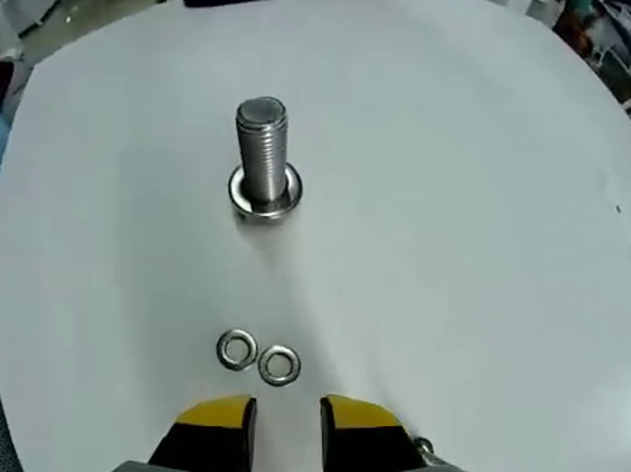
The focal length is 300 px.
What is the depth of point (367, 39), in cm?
22.4
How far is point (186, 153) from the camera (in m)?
0.17
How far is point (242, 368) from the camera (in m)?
0.13
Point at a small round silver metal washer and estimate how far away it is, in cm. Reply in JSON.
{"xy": [235, 333], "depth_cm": 13.8}
